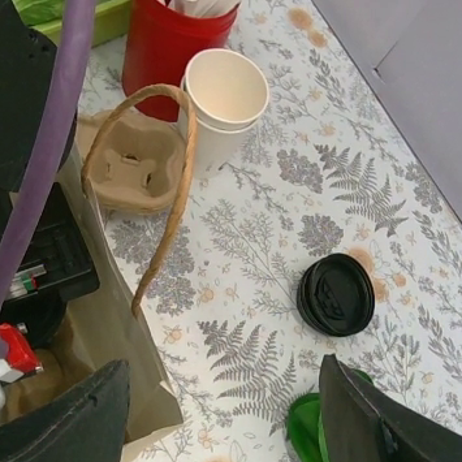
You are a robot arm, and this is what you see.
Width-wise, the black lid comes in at 9.3 centimetres.
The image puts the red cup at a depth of 50.5 centimetres.
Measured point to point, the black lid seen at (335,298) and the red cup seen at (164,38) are 32.5 centimetres apart.
